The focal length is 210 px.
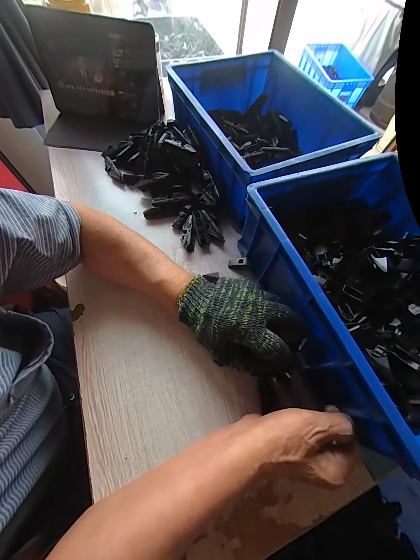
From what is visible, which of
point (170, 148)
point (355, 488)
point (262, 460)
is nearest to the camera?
point (262, 460)

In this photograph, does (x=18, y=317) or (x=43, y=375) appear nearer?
(x=18, y=317)

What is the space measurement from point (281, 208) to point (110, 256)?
253mm

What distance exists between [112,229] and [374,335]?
0.387 m

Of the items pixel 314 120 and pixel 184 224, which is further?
pixel 314 120

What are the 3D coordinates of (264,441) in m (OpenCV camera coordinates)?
(0.052, 0.153, 0.201)

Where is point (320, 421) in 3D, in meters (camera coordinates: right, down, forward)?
(0.108, 0.138, 0.207)

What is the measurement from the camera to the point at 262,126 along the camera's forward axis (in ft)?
1.709

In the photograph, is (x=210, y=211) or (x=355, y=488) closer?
(x=355, y=488)

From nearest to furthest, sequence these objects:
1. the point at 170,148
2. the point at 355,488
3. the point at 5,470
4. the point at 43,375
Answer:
1. the point at 5,470
2. the point at 355,488
3. the point at 43,375
4. the point at 170,148

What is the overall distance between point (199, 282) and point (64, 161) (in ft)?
1.466

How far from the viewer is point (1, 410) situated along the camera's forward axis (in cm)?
20.7

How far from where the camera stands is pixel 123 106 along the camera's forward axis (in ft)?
1.673

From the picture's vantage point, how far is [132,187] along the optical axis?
44.2 cm

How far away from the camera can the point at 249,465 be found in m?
0.194

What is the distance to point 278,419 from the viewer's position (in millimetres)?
214

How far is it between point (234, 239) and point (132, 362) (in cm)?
27.2

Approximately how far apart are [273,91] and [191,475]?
2.367 feet

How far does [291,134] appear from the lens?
488 millimetres

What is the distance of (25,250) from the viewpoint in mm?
220

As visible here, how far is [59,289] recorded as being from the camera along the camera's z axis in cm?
84.4

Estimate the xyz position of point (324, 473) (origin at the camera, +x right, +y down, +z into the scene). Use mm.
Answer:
(105, 178, 194)

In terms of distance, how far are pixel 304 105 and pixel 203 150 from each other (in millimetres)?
249
